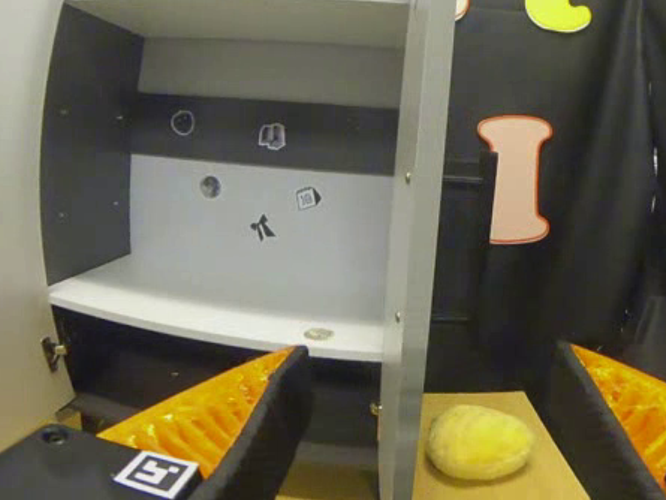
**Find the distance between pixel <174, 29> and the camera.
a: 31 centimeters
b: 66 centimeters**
b: 66 centimeters

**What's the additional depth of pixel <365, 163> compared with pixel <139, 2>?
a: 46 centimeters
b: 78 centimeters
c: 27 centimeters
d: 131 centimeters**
c: 27 centimeters

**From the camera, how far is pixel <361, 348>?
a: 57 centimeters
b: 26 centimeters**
a: 57 centimeters

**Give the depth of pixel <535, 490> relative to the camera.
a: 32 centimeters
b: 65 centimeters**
b: 65 centimeters

